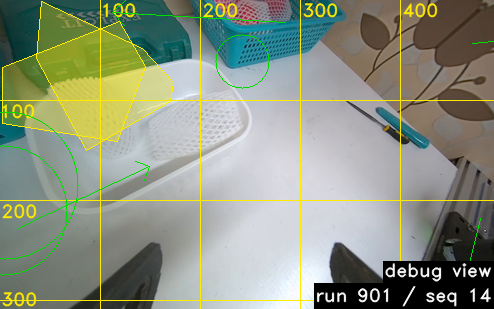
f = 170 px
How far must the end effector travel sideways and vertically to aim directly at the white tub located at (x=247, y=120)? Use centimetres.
right 0.2 and up 1.2
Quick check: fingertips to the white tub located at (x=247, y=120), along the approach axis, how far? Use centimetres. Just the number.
18.9
